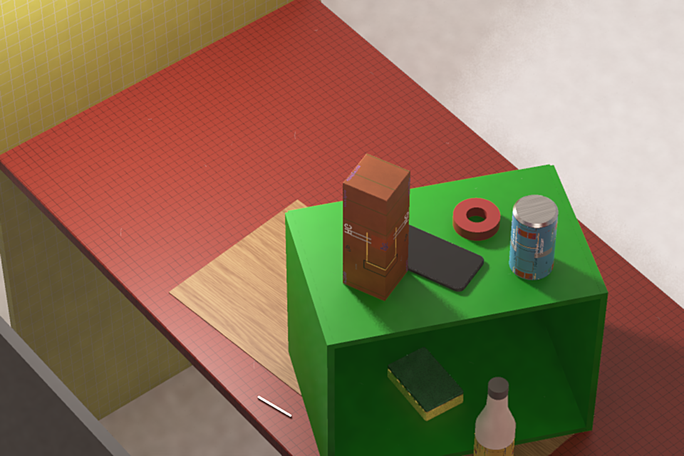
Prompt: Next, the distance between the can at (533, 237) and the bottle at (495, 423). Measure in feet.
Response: 1.0 feet.

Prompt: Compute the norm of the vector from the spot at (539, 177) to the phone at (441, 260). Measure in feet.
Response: 0.8 feet.

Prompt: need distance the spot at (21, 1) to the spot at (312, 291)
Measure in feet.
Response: 2.7 feet.

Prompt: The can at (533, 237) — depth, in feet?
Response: 12.0 feet.

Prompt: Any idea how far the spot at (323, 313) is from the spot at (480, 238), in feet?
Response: 0.9 feet.

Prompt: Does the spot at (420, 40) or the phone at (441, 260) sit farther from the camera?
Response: The spot at (420, 40).

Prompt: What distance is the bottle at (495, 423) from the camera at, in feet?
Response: 12.3 feet.

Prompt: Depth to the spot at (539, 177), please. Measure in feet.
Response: 12.7 feet.

